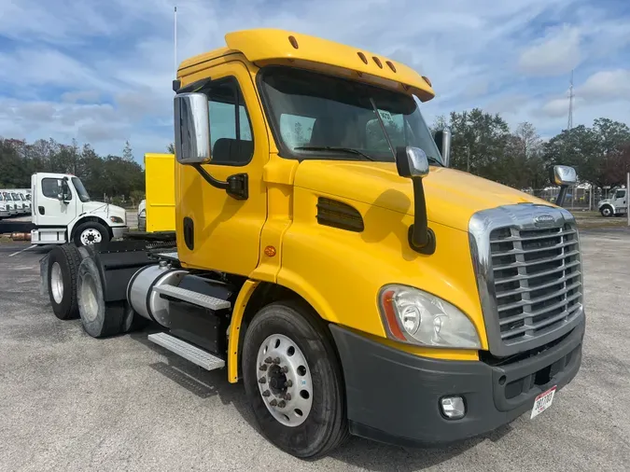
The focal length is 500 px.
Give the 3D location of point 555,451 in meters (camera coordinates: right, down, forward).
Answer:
(1.66, 1.49, 3.45)

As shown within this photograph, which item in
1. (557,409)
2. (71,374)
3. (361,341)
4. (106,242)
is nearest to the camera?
(361,341)

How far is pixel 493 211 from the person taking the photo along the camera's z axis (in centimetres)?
288

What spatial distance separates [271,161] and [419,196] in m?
1.24

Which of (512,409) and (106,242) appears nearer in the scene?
(512,409)

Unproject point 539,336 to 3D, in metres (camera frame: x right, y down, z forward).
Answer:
(1.33, 0.59, 2.97)

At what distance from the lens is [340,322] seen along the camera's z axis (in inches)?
114

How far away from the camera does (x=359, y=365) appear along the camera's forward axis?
2846mm

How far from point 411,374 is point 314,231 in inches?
43.3

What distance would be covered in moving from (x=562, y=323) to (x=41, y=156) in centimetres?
8689

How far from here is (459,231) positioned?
277 centimetres

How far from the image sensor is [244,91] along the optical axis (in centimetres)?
371

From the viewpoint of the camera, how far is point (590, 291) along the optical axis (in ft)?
30.5

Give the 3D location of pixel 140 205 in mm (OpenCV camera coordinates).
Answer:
(-5621, -977, 16125)

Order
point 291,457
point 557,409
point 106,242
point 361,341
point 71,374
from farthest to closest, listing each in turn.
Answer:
point 106,242 > point 71,374 > point 557,409 > point 291,457 > point 361,341

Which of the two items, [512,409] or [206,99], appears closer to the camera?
[512,409]

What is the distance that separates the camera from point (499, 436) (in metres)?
3.66

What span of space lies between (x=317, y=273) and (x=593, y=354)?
4177 mm

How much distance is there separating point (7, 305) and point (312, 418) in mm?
6885

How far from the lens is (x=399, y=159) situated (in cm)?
267

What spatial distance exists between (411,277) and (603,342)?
14.9 ft

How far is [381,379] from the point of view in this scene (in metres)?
2.77
